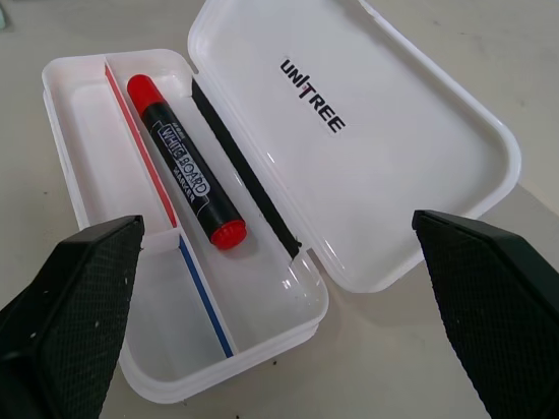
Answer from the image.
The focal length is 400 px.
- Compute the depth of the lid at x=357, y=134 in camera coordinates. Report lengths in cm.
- 17.9 centimetres
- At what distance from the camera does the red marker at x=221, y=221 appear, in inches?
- 7.2 inches
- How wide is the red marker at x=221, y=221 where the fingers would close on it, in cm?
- 1.6 centimetres
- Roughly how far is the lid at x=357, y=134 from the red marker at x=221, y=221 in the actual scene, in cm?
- 7.2 centimetres
